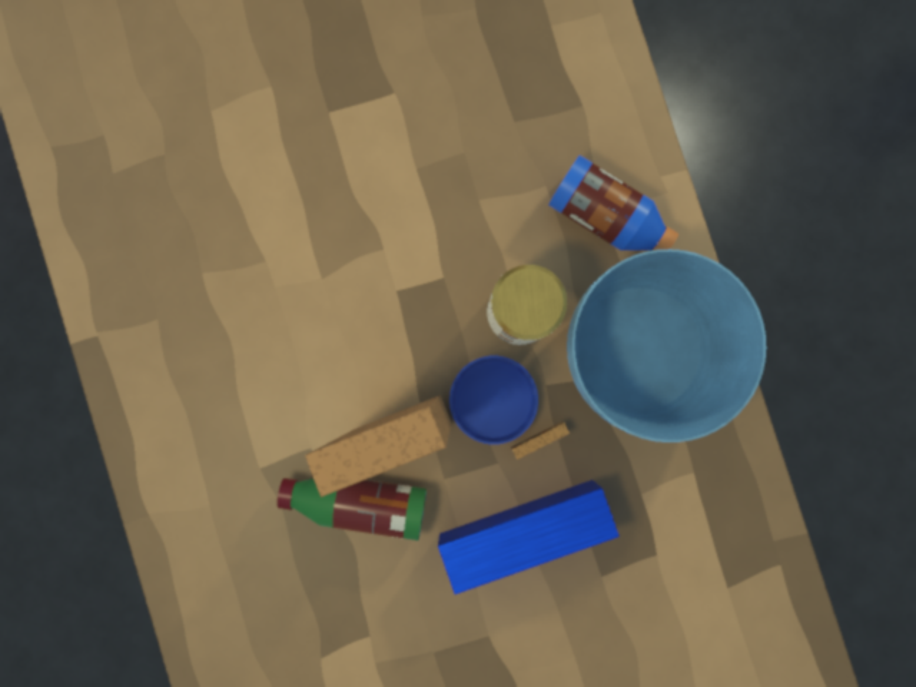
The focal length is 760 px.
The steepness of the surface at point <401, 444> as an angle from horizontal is 0°.
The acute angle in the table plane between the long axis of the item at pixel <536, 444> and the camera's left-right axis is 27°.
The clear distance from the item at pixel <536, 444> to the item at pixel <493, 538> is 5 centimeters.
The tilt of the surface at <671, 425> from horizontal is 80°.
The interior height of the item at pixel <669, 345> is 11 centimeters.
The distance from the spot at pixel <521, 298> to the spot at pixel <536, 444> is 17 centimeters.
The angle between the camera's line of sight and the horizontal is 88°.
